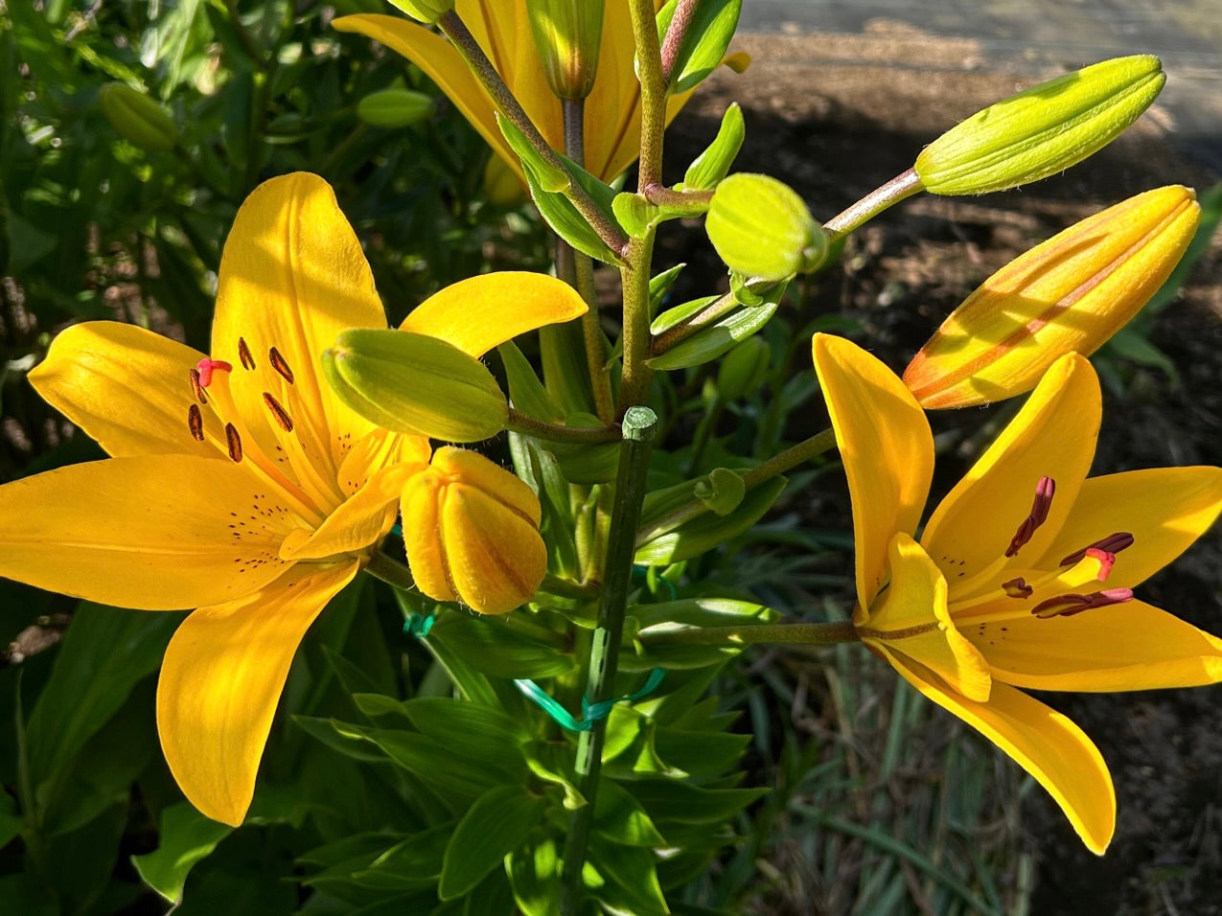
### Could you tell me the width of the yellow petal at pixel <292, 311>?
Roughly 4.5 cm.

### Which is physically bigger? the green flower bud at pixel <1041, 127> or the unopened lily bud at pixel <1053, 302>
The unopened lily bud.

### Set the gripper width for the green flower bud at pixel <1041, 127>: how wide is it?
Roughly 1.9 cm.

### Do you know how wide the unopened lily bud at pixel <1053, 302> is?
Roughly 2.9 cm.

